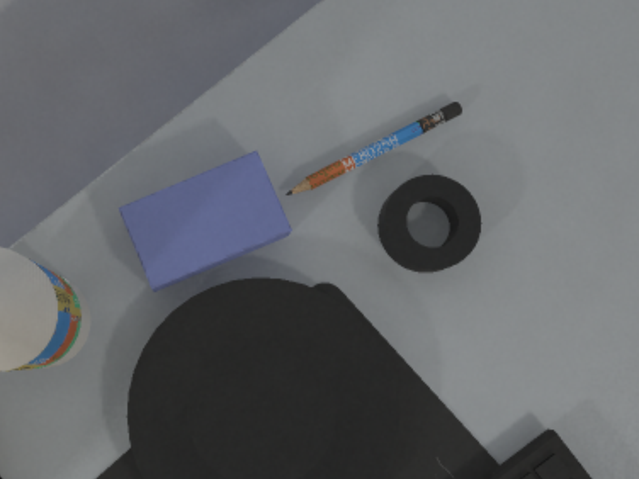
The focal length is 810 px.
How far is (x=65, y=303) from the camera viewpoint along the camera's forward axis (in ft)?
1.34

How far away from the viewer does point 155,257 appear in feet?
1.59

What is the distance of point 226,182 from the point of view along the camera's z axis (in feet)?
1.63

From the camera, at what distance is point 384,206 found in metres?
0.52

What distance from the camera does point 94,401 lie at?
493 mm

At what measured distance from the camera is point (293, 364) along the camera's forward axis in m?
0.51

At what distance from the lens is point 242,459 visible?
0.50m

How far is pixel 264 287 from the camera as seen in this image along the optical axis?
501 mm
